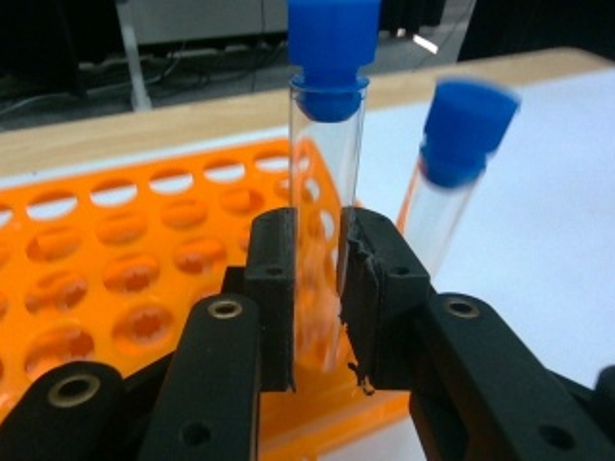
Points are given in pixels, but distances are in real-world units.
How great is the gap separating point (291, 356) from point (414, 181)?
4.7 centimetres

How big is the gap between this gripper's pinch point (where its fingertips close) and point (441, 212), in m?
0.034

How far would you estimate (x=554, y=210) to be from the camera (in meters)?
0.254

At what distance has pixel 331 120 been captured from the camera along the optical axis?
0.218 ft

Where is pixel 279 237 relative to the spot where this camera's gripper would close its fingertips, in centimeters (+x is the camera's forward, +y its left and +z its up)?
(-2.5, 0.8, 0.5)

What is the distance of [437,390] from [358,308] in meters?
0.021

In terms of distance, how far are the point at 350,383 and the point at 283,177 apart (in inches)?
3.85

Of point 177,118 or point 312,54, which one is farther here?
point 177,118

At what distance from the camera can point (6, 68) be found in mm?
1430

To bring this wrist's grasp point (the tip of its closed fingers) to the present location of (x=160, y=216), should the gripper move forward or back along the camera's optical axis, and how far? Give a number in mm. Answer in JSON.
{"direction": "forward", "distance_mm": 37}

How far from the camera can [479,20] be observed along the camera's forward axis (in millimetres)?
1307

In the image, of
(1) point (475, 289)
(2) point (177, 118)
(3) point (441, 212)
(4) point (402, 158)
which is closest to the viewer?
(3) point (441, 212)

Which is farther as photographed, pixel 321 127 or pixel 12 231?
pixel 12 231

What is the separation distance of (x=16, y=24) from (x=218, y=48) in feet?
2.899

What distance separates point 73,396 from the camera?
58 millimetres

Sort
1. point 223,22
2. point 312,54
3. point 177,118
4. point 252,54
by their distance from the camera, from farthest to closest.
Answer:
point 252,54
point 223,22
point 177,118
point 312,54

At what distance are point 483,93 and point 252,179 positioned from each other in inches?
4.11

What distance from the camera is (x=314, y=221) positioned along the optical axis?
76 millimetres

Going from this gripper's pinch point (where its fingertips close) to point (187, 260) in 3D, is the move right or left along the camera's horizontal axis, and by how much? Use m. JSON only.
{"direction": "left", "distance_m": 0.043}

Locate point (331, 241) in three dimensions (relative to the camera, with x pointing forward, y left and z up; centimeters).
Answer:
(7.9, -0.4, -0.2)

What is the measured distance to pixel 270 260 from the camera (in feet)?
0.265

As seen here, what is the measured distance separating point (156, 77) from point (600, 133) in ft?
5.566

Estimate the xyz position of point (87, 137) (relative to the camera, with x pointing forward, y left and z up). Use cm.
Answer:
(30.4, 16.7, 7.1)

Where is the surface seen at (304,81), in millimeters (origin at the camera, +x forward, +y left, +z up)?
(66, 1, 23)

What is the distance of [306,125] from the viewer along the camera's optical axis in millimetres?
68

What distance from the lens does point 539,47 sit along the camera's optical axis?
1266mm

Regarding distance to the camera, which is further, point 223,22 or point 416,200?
point 223,22
